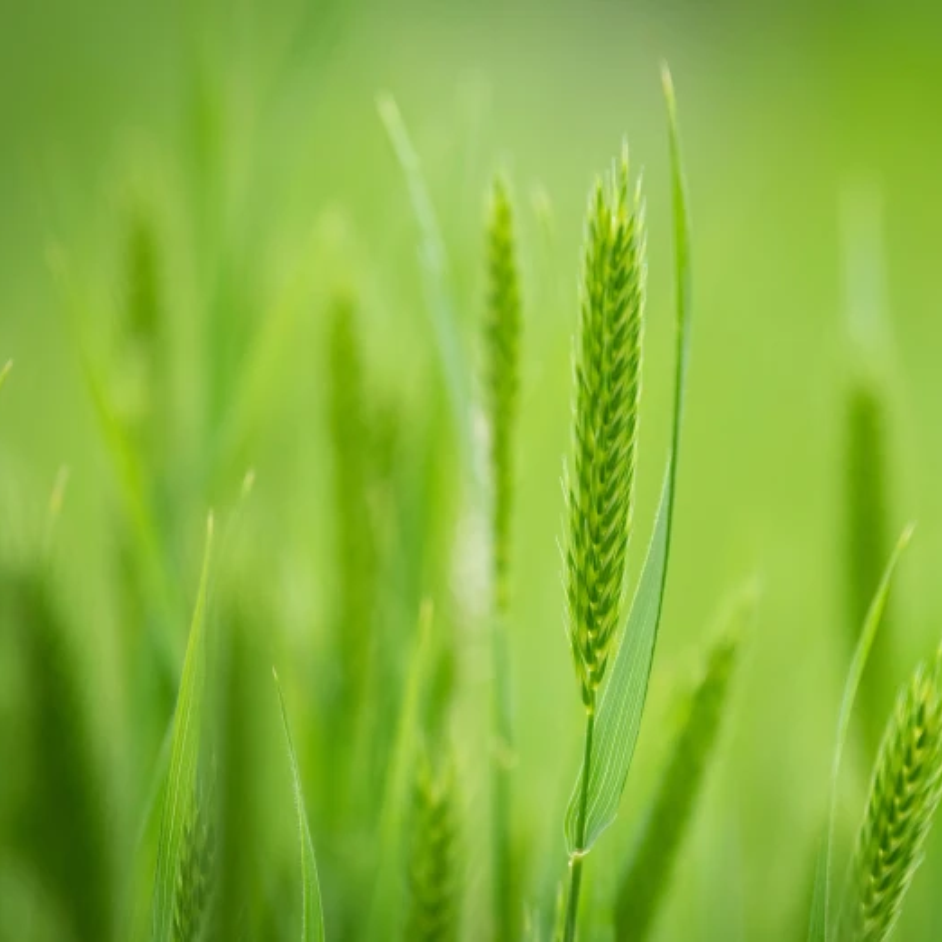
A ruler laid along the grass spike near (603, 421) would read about 0.063 metres.
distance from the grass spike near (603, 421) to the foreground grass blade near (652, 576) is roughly 0.020 metres
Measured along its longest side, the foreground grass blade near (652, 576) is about 0.092 metres.
